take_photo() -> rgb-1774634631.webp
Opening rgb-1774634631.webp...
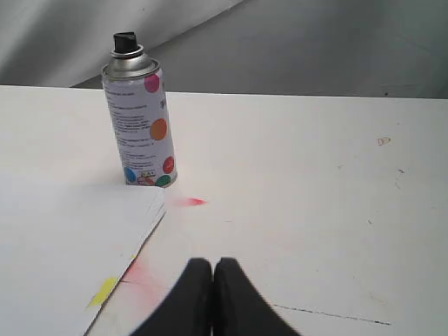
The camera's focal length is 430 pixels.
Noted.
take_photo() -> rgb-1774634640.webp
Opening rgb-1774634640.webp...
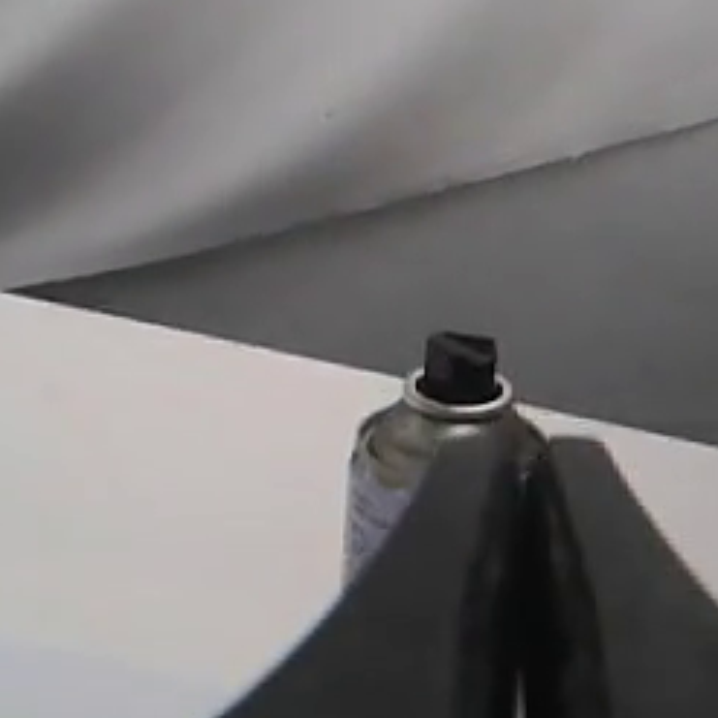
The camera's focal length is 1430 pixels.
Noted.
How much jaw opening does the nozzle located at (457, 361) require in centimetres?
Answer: Around 2.2 cm
